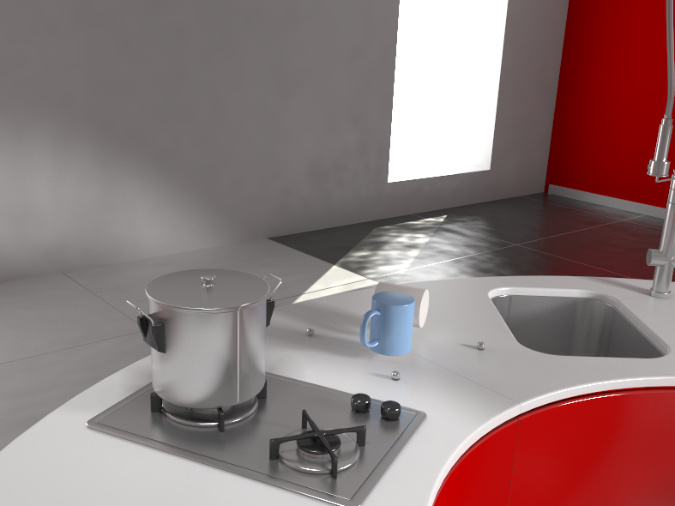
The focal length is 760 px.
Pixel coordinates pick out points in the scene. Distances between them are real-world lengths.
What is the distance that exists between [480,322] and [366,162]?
443cm

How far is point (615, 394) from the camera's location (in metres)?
1.40

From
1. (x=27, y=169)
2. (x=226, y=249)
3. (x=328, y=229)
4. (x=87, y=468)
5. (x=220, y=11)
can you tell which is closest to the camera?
(x=87, y=468)

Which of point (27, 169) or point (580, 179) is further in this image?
point (580, 179)

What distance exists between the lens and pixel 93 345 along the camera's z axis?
3.58m

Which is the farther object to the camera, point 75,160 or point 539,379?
point 75,160

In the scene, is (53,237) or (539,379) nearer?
(539,379)

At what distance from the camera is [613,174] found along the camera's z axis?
7.06 meters

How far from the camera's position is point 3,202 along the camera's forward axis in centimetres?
426

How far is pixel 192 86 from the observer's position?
485 cm

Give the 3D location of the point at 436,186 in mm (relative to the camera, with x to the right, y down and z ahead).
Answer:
(852, -573, 6588)

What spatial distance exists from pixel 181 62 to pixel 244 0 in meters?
0.60

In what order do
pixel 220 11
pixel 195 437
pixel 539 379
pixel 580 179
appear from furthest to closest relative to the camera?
pixel 580 179 → pixel 220 11 → pixel 539 379 → pixel 195 437

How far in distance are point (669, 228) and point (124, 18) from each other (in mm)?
3587

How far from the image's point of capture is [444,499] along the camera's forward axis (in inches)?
43.7

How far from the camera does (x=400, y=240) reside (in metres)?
5.63

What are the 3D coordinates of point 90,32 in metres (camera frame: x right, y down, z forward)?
(-1.40, -1.25, 4.36)

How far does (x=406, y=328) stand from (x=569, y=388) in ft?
1.01

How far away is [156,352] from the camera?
1.15m

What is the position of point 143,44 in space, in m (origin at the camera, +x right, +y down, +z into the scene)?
(-1.16, -1.24, 4.58)

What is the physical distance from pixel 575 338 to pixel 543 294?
0.15 meters

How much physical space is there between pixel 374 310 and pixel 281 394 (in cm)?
24

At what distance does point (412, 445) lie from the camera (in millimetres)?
1136
